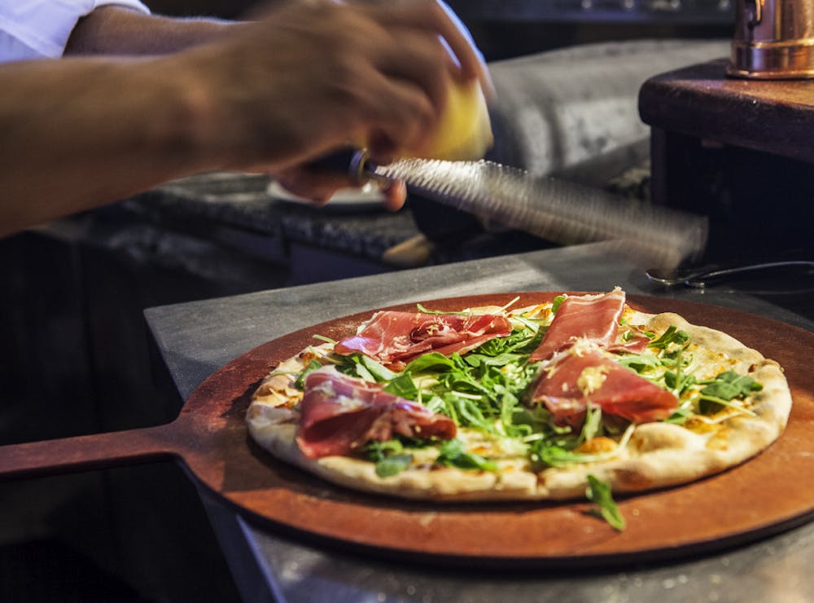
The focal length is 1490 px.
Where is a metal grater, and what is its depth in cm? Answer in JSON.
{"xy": [544, 206], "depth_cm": 93.1}
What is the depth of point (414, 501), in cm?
73.2
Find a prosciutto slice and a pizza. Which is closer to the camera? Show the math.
Prosciutto slice: at (422, 335), depth ≈ 90.6 cm
Pizza: at (519, 402), depth ≈ 81.8 cm
Compare the depths: 81.8 < 90.6
Answer: pizza
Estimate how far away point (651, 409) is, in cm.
78.2
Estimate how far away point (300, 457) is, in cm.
76.3
